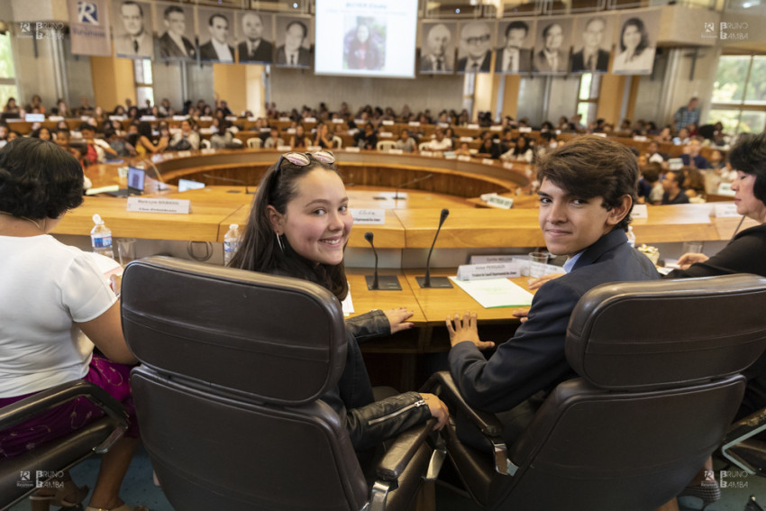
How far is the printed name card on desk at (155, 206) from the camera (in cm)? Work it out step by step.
Endpoints: (126, 205), (190, 207)
Actual size ≈ 30.4 cm
Size in pixels = √((190 - 126)² + (207 - 205)²) = 64 px
Focal length ≈ 480 px
Depth = focal length · actual size / size in pixels = 480 · 30.4 / 64 = 228.0 cm
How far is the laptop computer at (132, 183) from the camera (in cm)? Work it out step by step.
Endpoints: (140, 168), (116, 196)
Actual size ≈ 31.2 cm
Size in pixels = √((140 - 116)² + (196 - 168)²) = 37 px
Depth = focal length · actual size / size in pixels = 480 · 31.2 / 37 = 404.8 cm
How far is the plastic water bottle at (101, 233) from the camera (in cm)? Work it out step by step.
Endpoints: (98, 214), (103, 255)
Actual size ≈ 18.4 cm
Size in pixels = √((103 - 98)² + (255 - 214)²) = 41 px
Depth = focal length · actual size / size in pixels = 480 · 18.4 / 41 = 215.4 cm
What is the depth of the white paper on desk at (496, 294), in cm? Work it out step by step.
Endpoints: (449, 278), (533, 297)
Actual size ≈ 36.2 cm
Size in pixels = √((533 - 449)² + (297 - 278)²) = 86 px
Depth = focal length · actual size / size in pixels = 480 · 36.2 / 86 = 202.0 cm
